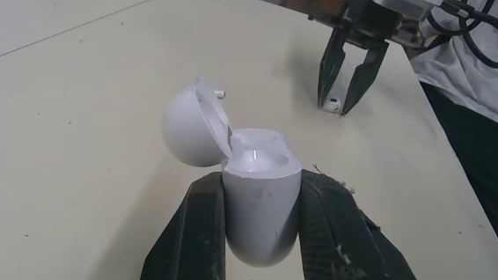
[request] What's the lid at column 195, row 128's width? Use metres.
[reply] Roughly 0.017 metres.
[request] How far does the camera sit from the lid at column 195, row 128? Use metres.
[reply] Roughly 0.086 metres.
